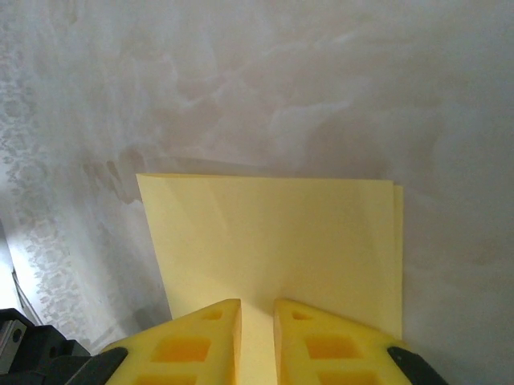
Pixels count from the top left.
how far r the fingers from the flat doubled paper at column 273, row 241 Distance is 2.4 cm.
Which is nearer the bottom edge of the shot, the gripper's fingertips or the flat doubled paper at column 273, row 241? The gripper's fingertips are nearer the bottom of the shot than the flat doubled paper at column 273, row 241.
